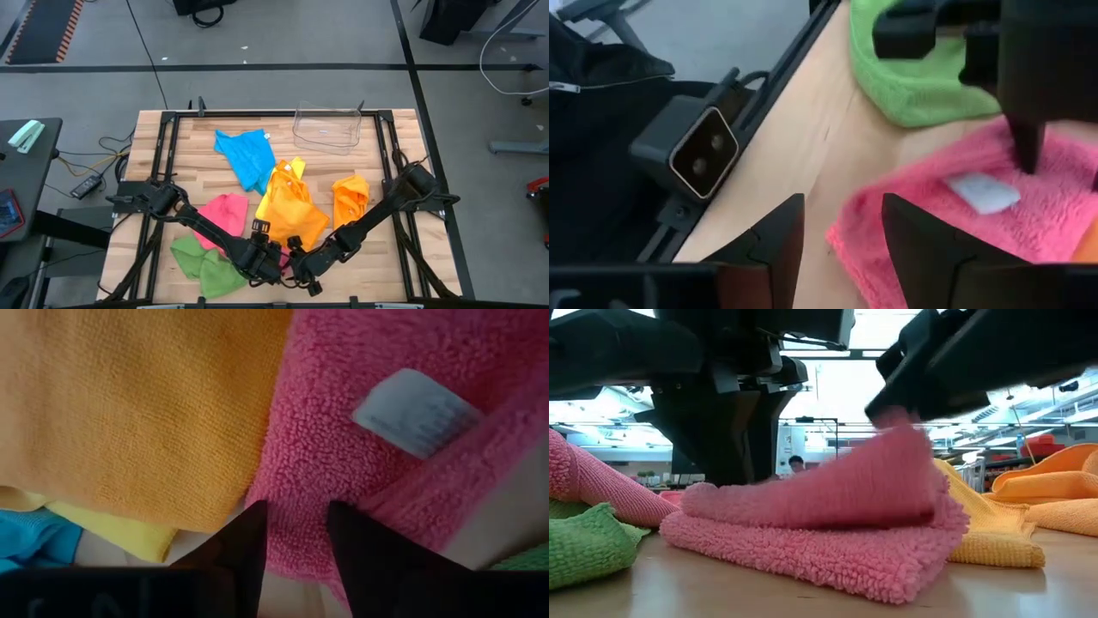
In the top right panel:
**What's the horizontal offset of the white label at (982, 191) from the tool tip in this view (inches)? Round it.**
3 right

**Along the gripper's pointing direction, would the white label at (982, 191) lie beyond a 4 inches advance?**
no

